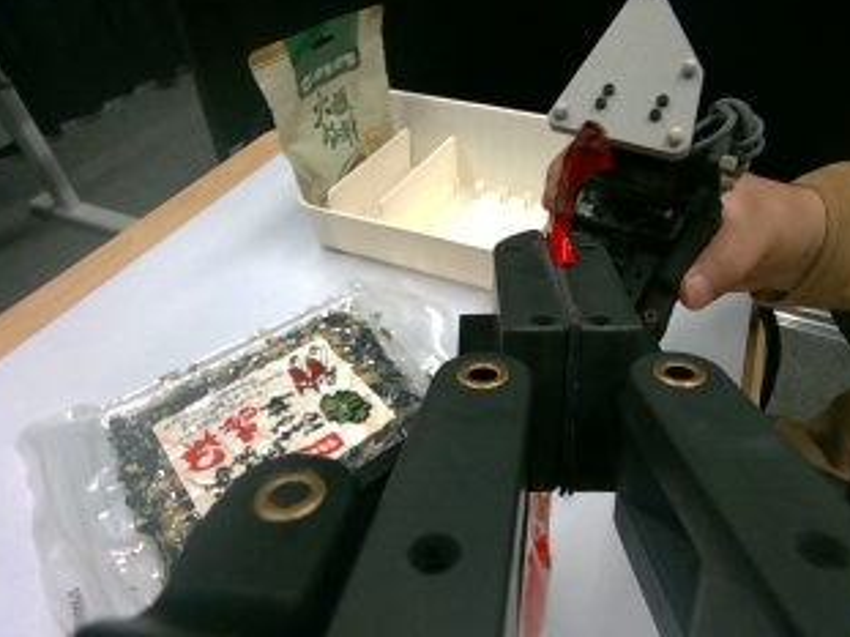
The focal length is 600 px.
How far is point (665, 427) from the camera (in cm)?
6.8
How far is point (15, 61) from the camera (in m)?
1.973
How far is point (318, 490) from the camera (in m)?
0.061
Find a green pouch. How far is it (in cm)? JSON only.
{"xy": [332, 97], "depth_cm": 49.2}
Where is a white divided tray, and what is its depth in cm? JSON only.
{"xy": [446, 187], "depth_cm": 55.5}
